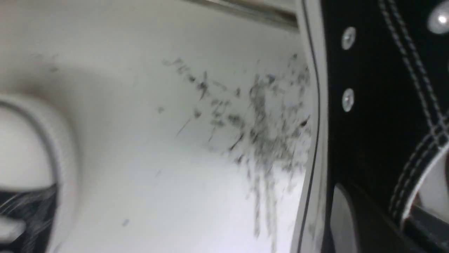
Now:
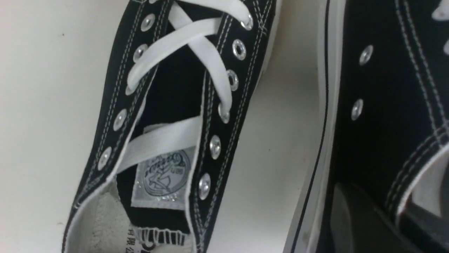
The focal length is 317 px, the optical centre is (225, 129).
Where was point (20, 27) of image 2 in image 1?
out of view
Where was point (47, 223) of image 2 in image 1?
out of view
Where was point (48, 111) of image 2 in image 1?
out of view
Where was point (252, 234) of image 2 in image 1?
out of view
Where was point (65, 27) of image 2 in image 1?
out of view
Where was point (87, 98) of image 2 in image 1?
out of view
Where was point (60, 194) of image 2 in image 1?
out of view
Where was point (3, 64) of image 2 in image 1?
out of view
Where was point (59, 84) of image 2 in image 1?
out of view
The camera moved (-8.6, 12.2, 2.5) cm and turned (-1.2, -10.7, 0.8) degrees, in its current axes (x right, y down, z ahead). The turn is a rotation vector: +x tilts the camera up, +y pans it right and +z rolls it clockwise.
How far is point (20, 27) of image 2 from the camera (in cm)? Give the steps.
Same point in image 1: out of view, so can't triangulate
Depth by eye: about 23.0 cm
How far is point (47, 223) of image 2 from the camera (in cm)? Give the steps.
Same point in image 1: out of view, so can't triangulate
Depth by eye: about 22.0 cm
